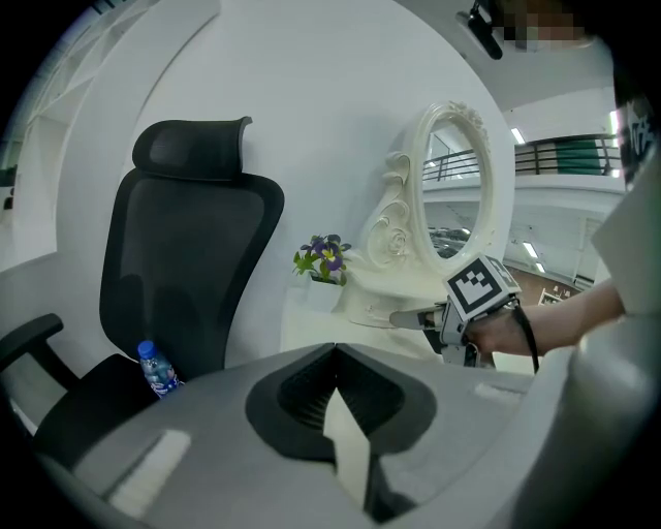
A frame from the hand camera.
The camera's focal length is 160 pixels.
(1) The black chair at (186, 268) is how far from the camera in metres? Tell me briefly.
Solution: It's roughly 0.244 meters from the lens.
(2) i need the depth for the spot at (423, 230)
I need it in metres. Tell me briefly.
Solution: Around 0.403 meters.
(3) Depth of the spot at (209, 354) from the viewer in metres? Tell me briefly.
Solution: I'd say 0.251 meters.
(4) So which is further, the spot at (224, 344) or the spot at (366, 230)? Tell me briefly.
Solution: That's the spot at (366, 230).
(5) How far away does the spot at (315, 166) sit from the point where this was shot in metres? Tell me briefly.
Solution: I'd say 0.389 meters.
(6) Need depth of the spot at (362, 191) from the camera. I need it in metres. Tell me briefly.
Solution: 0.429 meters or so.
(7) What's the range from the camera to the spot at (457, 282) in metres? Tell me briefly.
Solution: I'd say 0.168 meters.
